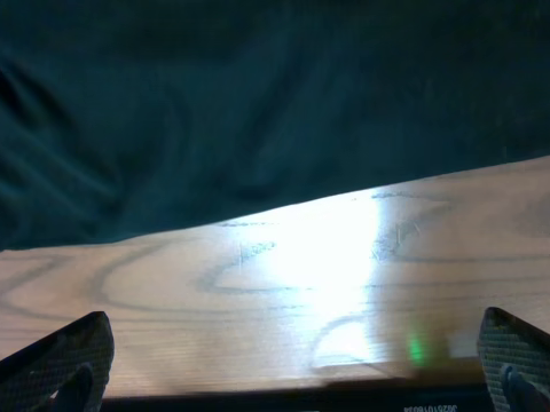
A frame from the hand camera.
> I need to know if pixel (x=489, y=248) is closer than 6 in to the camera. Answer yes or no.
no
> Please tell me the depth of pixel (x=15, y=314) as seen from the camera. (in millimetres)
336 mm
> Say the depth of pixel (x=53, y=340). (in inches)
3.1 in
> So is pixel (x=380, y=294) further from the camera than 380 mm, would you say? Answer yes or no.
no
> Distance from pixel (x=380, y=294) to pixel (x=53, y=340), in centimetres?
23.5 cm
